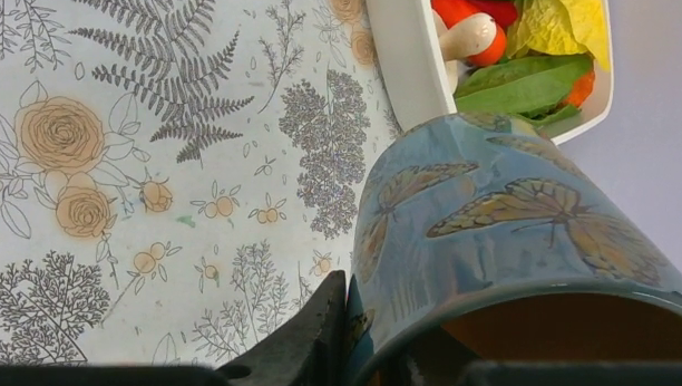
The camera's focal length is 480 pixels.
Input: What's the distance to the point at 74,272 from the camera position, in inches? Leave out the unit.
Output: 10.2
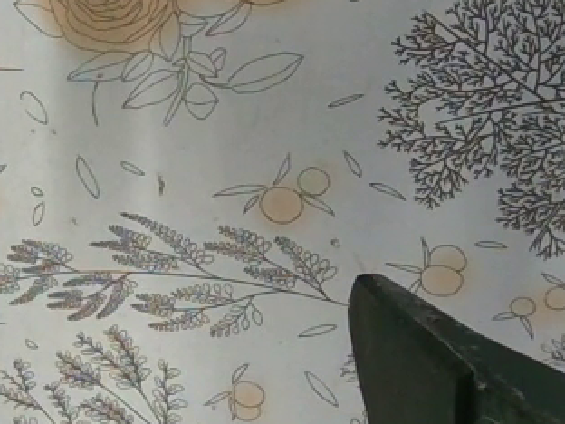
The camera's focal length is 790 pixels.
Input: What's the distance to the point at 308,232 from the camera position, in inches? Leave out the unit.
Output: 8.7
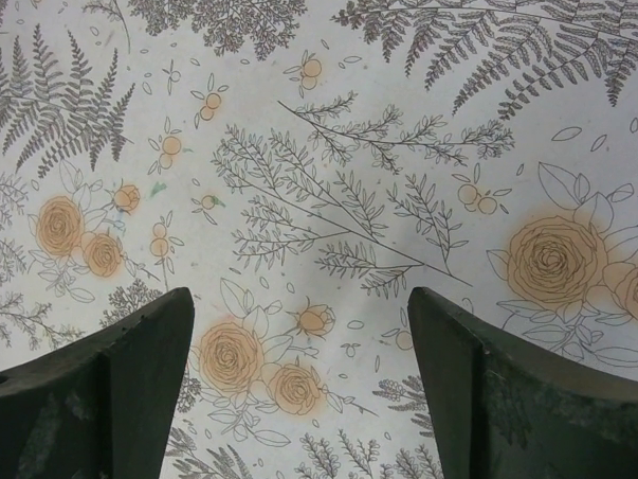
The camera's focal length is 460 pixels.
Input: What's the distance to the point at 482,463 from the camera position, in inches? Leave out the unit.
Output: 3.6
